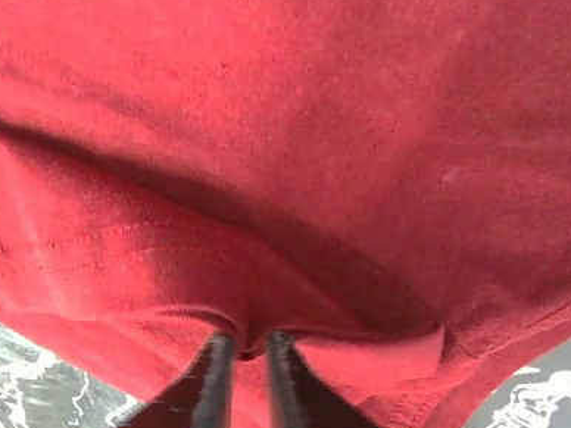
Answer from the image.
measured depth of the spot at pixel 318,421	8.5 cm.
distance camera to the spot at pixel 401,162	14.1 cm.
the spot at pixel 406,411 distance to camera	19.0 cm.
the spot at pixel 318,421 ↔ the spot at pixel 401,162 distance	7.5 cm.
